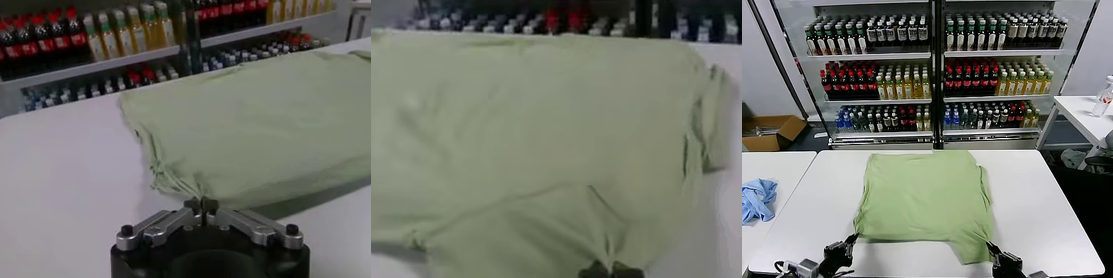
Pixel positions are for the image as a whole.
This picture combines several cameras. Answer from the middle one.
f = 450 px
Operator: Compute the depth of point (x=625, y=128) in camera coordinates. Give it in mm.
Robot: 457 mm.
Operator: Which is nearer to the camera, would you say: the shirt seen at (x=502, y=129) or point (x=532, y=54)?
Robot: The shirt seen at (x=502, y=129).
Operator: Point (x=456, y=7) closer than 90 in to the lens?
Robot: Yes.
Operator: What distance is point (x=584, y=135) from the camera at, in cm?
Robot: 45.3 cm.
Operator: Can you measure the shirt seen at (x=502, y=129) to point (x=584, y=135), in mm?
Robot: 88 mm.
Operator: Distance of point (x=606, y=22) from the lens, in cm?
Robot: 152.2 cm.
